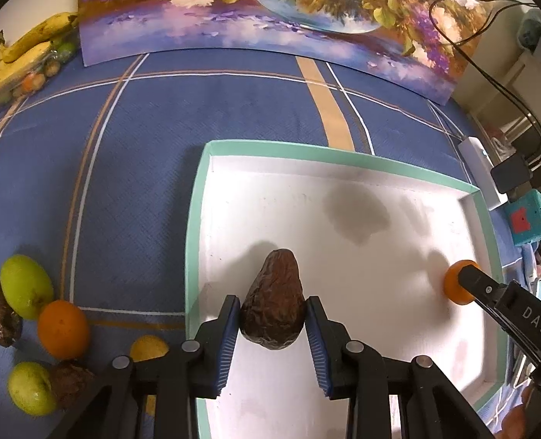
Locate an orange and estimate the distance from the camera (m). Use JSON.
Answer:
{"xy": [452, 282], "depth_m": 0.149}

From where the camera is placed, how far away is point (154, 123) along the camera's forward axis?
0.550 feet

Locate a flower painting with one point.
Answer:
[266, 15]

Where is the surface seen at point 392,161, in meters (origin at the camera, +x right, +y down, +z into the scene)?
(0.095, -0.047, 0.165)

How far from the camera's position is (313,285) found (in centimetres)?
14.2

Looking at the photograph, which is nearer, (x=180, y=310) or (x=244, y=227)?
(x=180, y=310)

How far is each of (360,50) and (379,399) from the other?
0.36 meters

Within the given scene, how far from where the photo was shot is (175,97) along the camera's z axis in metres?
0.18

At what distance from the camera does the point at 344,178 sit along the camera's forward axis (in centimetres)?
17.8

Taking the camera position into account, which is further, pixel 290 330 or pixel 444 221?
pixel 444 221

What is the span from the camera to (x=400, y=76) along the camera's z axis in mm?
279

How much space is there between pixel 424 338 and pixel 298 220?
14.0cm

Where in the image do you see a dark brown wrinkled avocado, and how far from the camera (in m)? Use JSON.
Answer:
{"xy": [271, 307], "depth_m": 0.107}

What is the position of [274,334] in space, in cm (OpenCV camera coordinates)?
(0.2, 5.4, 10.3)

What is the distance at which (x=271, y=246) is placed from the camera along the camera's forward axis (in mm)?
147

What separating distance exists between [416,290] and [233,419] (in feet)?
0.53

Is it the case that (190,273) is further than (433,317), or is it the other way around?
(433,317)

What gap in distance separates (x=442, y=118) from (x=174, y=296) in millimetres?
445

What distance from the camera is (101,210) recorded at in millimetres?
133

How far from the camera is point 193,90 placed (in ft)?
0.63
